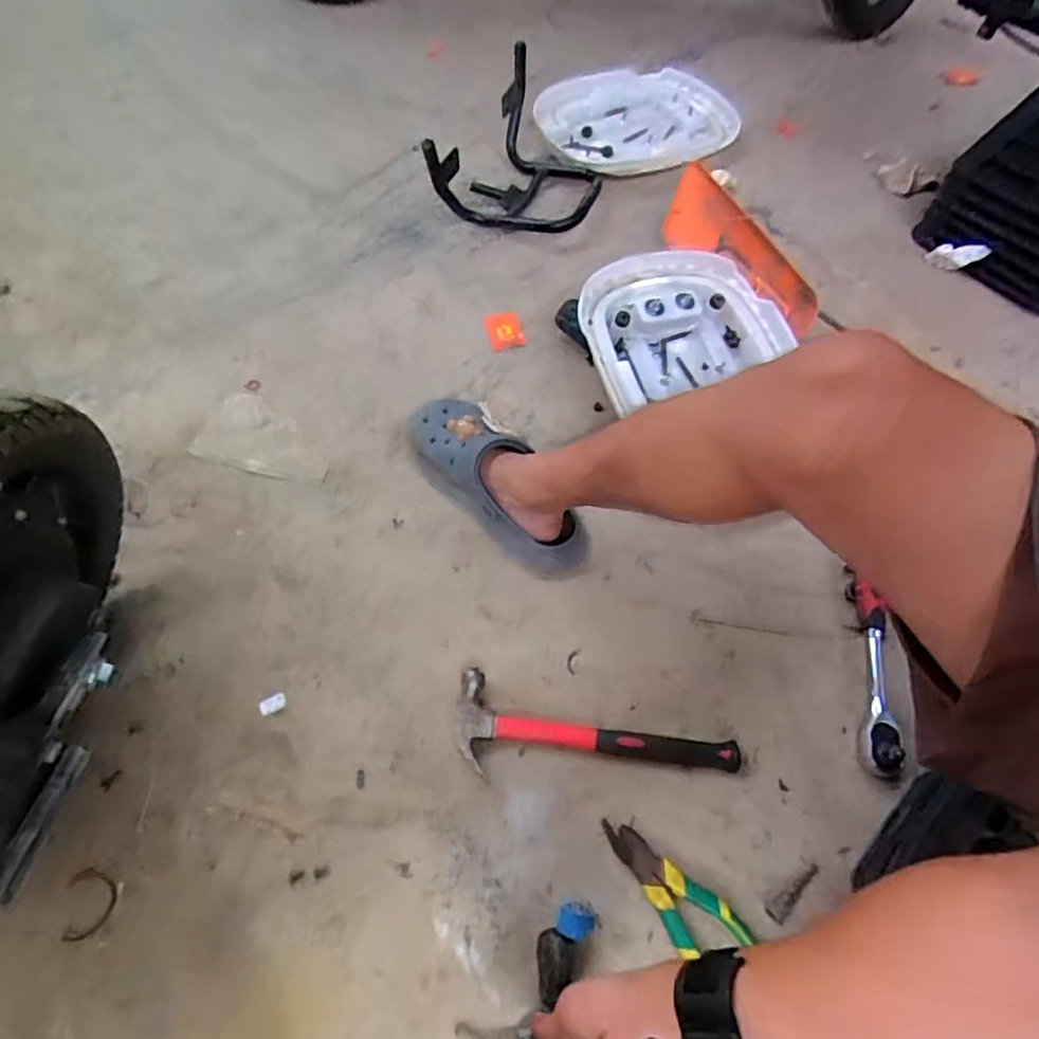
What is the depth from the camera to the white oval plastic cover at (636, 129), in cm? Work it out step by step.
Opposite edges: (543, 138), (732, 104)
Real span across the view ~ 34.6 cm
Apparent span = sqrt((732 - 543)**2 + (138 - 104)**2) = 192 px
Focal length ~ 630 px
Depth = focal length * real span / apparent span = 630 * 34.6 / 192 = 113.5 cm
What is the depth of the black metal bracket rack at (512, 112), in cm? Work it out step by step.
Opposite edges: (514, 45), (598, 195)
Real span across the view ~ 26.7 cm
Apparent span = sqrt((598 - 514)**2 + (195 - 45)**2) = 172 px
Depth = focal length * real span / apparent span = 630 * 26.7 / 172 = 97.8 cm
